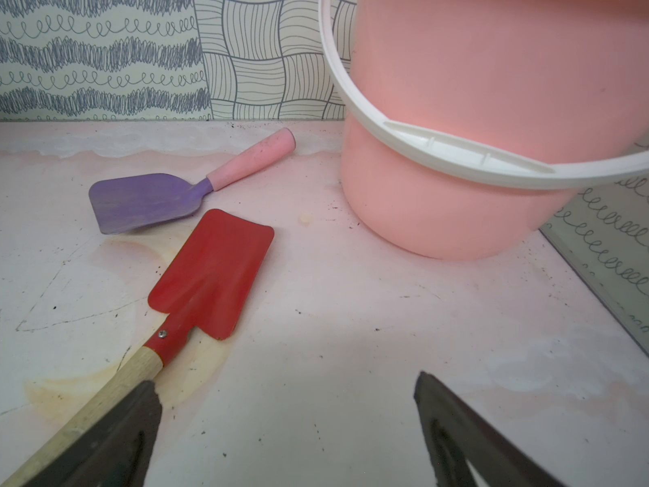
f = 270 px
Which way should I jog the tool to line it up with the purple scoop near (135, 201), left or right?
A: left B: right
A: left
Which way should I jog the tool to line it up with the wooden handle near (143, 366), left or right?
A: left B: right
A: left
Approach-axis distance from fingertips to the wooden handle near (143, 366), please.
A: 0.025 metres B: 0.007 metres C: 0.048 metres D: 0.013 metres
C: 0.048 metres
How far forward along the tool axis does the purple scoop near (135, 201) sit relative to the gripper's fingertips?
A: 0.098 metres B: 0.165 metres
B: 0.165 metres
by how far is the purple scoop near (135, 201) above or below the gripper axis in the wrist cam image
0.007 metres up
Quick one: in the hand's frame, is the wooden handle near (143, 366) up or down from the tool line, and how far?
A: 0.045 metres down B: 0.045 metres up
A: 0.045 metres down
